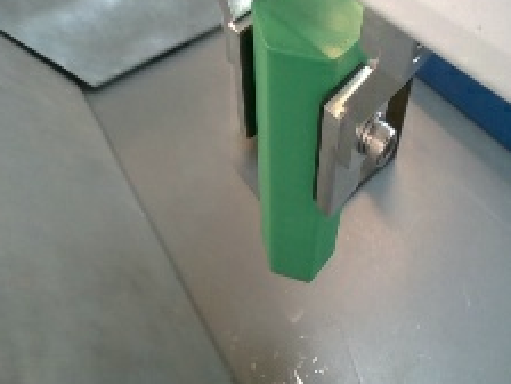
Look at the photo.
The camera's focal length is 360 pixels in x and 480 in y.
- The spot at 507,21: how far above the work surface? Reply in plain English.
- Measured up from the work surface, the spot at 507,21 is at 8.5 inches.
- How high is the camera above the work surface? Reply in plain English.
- The lens's height over the work surface is 9.7 inches.
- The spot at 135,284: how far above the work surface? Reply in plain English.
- Relative to the work surface, the height of the spot at 135,284 is 1.5 inches.
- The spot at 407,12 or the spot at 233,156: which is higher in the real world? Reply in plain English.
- The one that's higher is the spot at 407,12.
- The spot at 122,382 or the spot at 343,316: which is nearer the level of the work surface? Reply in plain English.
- The one that's lower is the spot at 343,316.
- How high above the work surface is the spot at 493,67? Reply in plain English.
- Relative to the work surface, the height of the spot at 493,67 is 8.2 inches.
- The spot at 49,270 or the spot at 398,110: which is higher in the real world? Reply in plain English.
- The one that's higher is the spot at 49,270.
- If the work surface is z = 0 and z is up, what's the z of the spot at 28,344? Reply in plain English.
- Relative to the work surface, the height of the spot at 28,344 is 3.5 inches.
